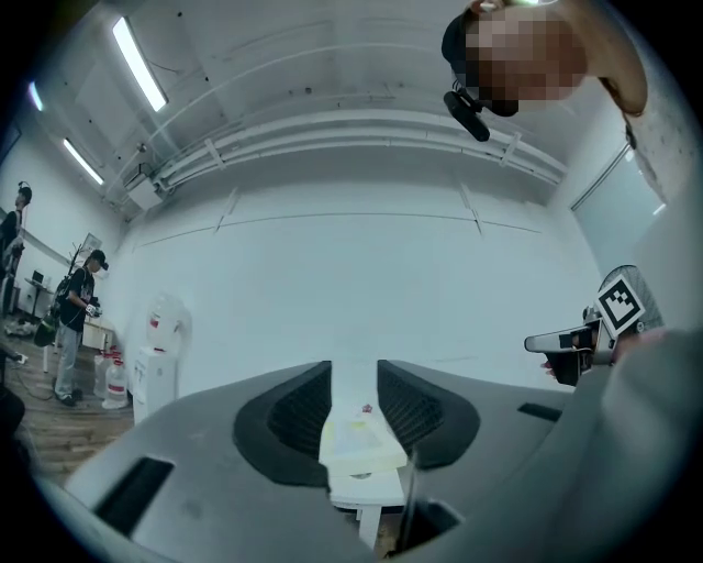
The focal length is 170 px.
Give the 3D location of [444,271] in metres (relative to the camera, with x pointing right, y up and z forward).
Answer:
(0.619, 0.064, 1.054)

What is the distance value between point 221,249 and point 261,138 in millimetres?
1097

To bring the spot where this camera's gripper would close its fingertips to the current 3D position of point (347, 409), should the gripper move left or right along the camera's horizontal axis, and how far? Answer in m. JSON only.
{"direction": "left", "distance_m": 0.043}

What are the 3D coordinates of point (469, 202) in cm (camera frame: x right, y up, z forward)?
(107.0, 71.9, 127.2)

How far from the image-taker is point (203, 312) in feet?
3.430

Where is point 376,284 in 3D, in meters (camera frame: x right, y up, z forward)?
(0.142, -0.025, 1.050)

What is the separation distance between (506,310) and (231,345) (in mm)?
1932

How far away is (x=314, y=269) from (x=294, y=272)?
14.5 centimetres

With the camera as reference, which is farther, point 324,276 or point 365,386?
point 324,276

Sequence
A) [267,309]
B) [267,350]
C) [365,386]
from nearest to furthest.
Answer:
[365,386] → [267,350] → [267,309]

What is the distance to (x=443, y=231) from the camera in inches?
46.42

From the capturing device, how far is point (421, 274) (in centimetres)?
105.5

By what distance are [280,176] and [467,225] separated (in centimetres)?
194.4

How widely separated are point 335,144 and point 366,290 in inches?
50.24

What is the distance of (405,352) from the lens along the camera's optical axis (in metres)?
0.882

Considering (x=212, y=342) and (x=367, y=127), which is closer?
(x=212, y=342)

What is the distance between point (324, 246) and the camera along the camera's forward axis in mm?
1183

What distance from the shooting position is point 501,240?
1.123 m

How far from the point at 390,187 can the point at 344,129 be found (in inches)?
25.47

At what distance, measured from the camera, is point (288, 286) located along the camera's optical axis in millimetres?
1082

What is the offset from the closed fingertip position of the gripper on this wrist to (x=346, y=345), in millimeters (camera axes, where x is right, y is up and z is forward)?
(-51, -326, 810)

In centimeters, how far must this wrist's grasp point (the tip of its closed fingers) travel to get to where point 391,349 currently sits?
88.0

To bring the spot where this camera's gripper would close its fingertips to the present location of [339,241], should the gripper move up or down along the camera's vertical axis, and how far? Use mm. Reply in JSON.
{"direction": "up", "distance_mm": 340}

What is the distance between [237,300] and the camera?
106.7cm

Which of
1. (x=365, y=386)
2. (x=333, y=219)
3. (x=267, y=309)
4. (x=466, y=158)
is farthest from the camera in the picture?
(x=466, y=158)

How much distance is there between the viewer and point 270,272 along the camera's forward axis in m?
1.135
